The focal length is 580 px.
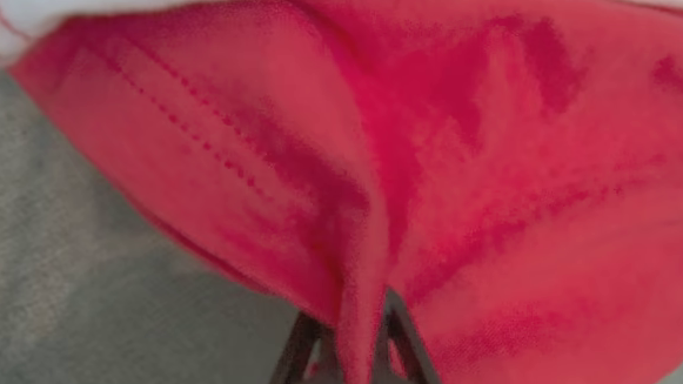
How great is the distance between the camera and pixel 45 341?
12.9 centimetres

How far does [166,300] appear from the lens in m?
0.136

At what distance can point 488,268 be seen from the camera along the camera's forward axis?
14.0cm

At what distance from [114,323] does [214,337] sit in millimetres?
23

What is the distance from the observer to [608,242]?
15.2cm

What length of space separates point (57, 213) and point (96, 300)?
0.021 m

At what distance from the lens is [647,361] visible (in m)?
0.167

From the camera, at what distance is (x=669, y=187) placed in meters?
0.155

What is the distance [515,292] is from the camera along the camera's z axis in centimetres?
14.4

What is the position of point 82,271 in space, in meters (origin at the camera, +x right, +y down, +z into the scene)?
(-0.057, 0.018, 0.131)

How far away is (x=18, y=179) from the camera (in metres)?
0.127

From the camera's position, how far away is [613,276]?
155mm

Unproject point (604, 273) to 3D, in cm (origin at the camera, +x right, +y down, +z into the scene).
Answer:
(7.2, 2.2, 15.4)

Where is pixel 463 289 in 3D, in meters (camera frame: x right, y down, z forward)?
(0.029, 0.024, 0.137)
